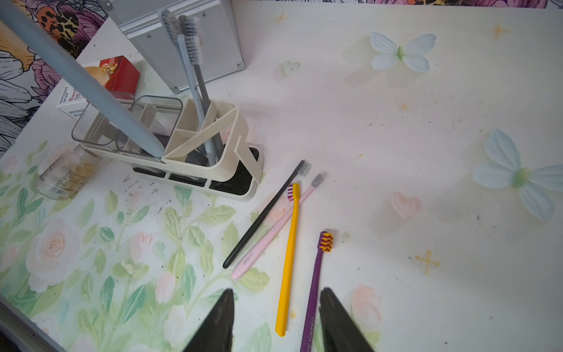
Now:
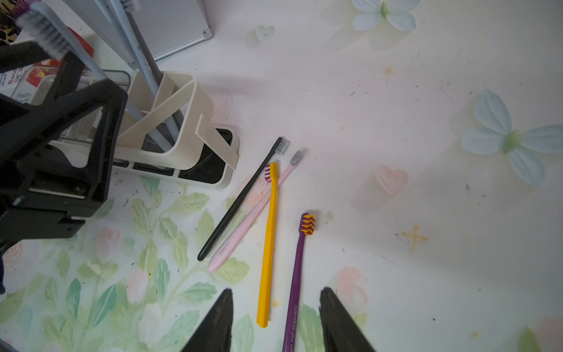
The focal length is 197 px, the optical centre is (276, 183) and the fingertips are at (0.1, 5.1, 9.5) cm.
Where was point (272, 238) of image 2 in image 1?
[292, 252]
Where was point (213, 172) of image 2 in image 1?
[238, 184]
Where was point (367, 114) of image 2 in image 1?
[383, 145]
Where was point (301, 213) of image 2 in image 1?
[320, 231]
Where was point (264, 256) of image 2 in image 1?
[284, 269]
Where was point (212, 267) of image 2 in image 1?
[235, 275]
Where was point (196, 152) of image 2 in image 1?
[234, 167]
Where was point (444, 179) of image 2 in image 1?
[456, 209]
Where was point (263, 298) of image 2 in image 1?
[281, 308]
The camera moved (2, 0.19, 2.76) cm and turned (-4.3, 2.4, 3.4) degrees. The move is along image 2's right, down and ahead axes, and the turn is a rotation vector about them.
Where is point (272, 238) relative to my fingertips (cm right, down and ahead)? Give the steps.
Same point in image 1: (292, 252)
Lens distortion: small
Corrected for the turn = (292, 252) rotated by (4.3, -2.4, -3.4) degrees = (287, 235)
Disparity in x = 287 - 272 = 15 px
Pixels from centre = 287 - 276 = 11 px
Depth = (focal length * move right - pixels from centre * move ahead) / disparity = (197 * 2 - 11 * 2.76) / 15 = (394 - 30.36) / 15 = 363.64 / 15 = 24.2 cm
Right of the camera ~ -0.5 cm
Down from the camera ~ 6.3 cm
From the fingertips = (right, down, depth) - fingertips = (-0.5, 6.3, 24.2) - (0.1, 5.1, 9.5) = (-0.6, 1.2, 14.7) cm
Would closing now pinch that exact spot? no
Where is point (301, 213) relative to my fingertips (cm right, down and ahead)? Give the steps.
Same point in image 1: (320, 231)
Lens distortion: small
Corrected for the turn = (320, 231) rotated by (4.3, -2.4, -3.4) degrees = (313, 213)
Disparity in x = 313 - 301 = 12 px
Pixels from centre = 313 - 276 = 37 px
Depth = (focal length * move right - pixels from centre * move ahead) / disparity = (197 * 2 - 37 * 2.76) / 12 = (394 - 102.12) / 12 = 291.88 / 12 = 24.3 cm
Right of the camera ~ 3.1 cm
Down from the camera ~ 3.4 cm
From the fingertips = (right, down, depth) - fingertips = (3.1, 3.4, 24.3) - (0.1, 5.1, 9.5) = (3.0, -1.7, 14.8) cm
Would closing now pinch that exact spot? no
